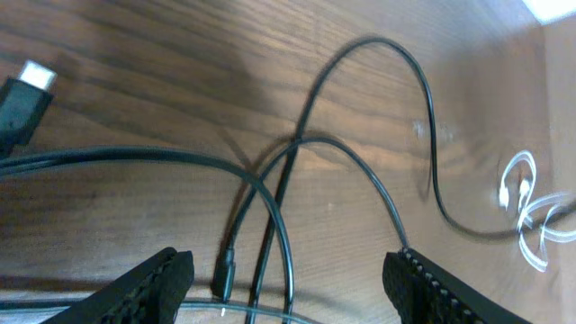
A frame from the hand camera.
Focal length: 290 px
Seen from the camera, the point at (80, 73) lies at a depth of thirteen centimetres.
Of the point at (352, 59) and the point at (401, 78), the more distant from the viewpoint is the point at (401, 78).
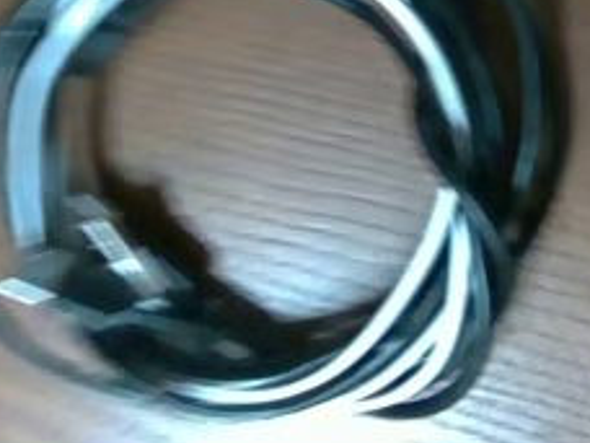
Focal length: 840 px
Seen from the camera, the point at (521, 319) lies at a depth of twenty-one centimetres.
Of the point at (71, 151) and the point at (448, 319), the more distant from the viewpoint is the point at (71, 151).
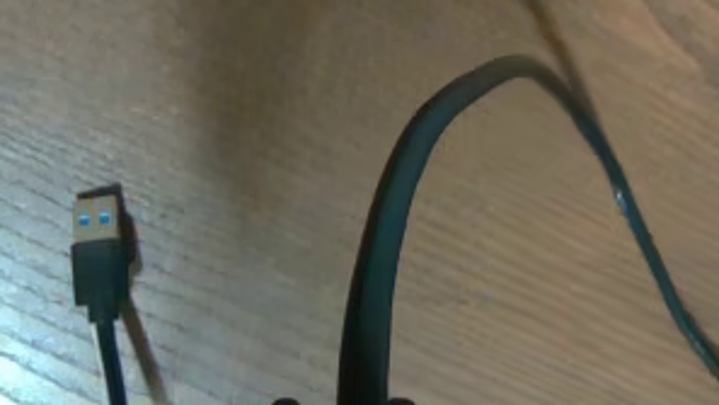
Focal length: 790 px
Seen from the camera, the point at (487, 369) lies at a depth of twenty-six centimetres.
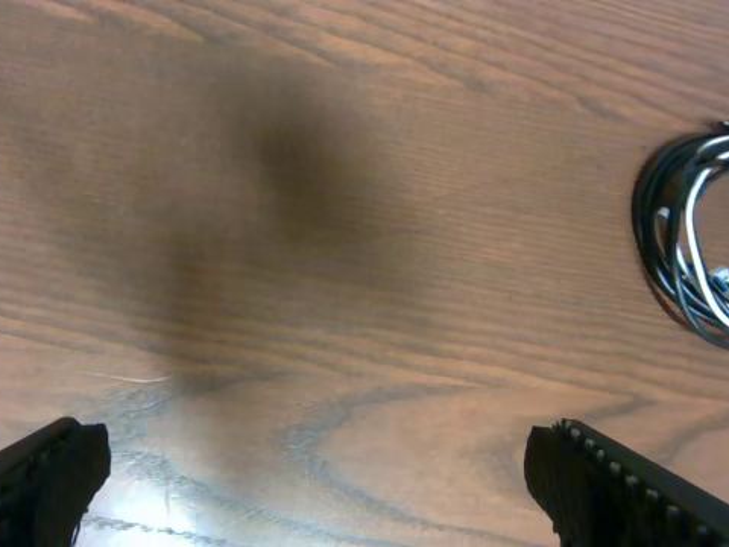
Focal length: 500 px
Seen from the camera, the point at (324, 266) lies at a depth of twenty-seven centimetres.
